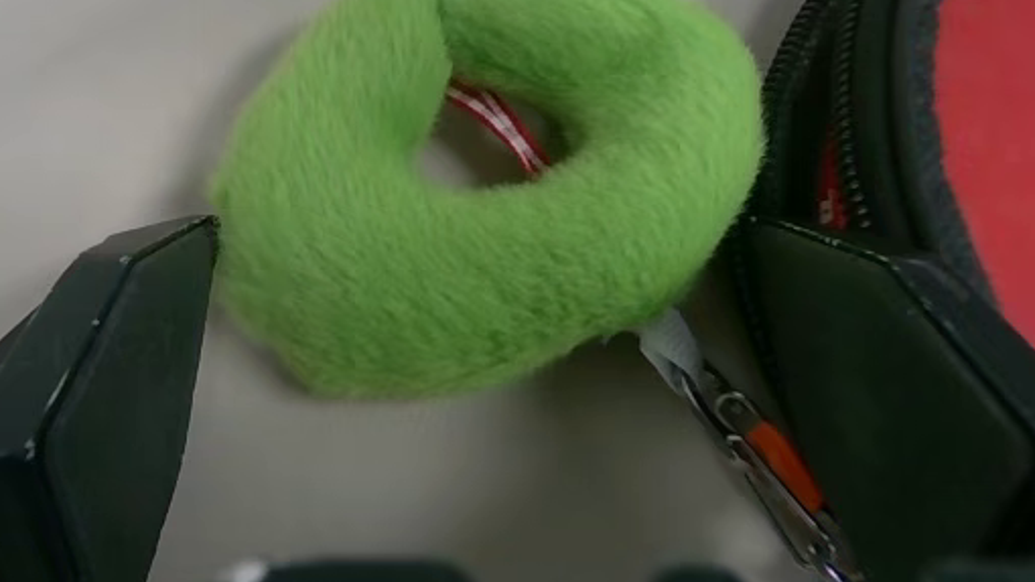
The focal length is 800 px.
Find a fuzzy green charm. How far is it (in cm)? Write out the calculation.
Pixel: (390, 282)
Opposite edges: (214, 185), (759, 146)
Size in pixels = √((759 − 214)² + (185 − 146)²) = 546 px
True size ≈ 6.4 cm
Depth = focal length × true size / size in pixels = 800 × 6.4 / 546 = 9.4 cm
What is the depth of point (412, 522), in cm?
9.7
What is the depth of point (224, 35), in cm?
11.8
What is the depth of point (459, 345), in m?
0.085
